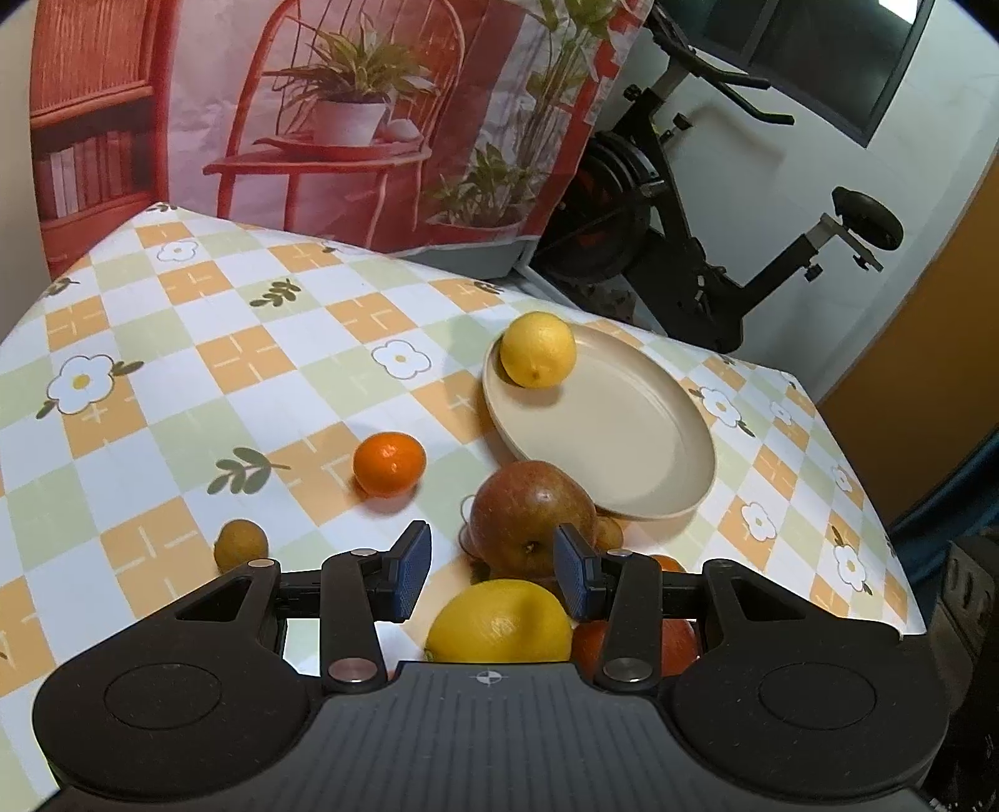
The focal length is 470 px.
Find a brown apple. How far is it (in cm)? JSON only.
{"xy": [531, 522], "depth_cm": 21.7}
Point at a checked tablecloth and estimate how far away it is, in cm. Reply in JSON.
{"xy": [188, 388], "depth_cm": 25.8}
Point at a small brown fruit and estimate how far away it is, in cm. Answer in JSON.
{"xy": [241, 544], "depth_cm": 19.0}
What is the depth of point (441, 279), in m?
0.44
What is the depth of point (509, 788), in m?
0.04
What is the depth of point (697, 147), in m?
1.22
